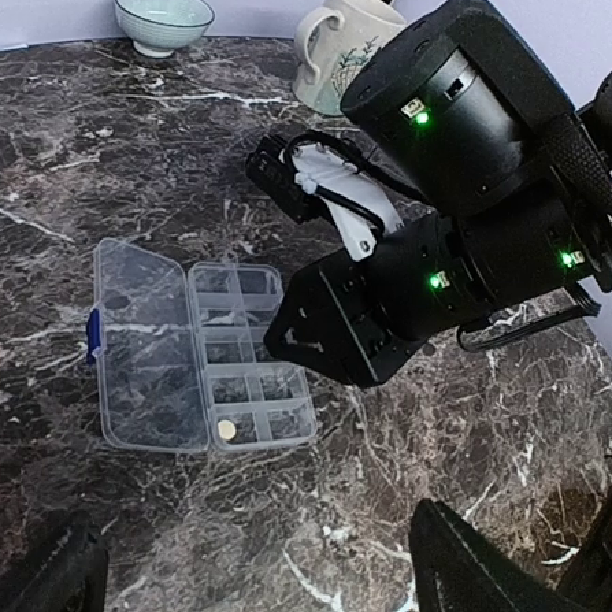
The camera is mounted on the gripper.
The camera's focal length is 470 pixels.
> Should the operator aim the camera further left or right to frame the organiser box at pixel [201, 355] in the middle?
left
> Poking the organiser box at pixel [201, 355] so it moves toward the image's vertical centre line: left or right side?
left
